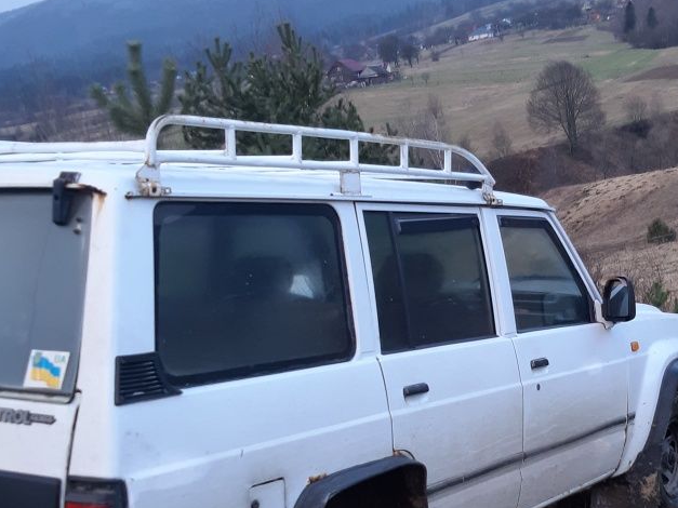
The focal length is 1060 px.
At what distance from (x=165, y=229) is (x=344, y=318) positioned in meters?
0.78

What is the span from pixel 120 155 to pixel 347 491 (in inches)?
54.0

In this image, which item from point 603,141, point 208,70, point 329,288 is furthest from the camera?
point 603,141

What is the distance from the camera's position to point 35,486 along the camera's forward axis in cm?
280

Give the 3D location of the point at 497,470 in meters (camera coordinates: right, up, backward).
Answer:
(0.65, -0.89, -4.23)

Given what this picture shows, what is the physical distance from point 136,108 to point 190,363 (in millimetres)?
5739

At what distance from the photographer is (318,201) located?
370cm

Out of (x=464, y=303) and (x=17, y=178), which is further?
(x=464, y=303)

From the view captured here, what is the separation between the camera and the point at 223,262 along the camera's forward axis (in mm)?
3321

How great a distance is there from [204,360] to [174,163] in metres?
0.63

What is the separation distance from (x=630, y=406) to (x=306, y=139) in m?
5.59

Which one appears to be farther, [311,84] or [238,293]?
[311,84]

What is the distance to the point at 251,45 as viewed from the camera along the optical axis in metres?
12.7

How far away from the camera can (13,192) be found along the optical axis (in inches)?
126

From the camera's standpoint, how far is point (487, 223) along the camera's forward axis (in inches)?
183

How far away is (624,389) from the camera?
203 inches

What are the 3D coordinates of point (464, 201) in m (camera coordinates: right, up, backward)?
(0.54, 0.22, -4.51)

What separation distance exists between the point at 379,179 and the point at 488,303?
29.7 inches

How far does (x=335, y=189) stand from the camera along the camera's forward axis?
149 inches

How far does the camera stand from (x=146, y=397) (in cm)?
287

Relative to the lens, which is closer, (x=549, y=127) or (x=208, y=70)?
(x=208, y=70)

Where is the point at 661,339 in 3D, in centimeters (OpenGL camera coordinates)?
(177, -47, -566)

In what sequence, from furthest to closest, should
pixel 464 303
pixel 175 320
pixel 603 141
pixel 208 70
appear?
pixel 603 141, pixel 208 70, pixel 464 303, pixel 175 320
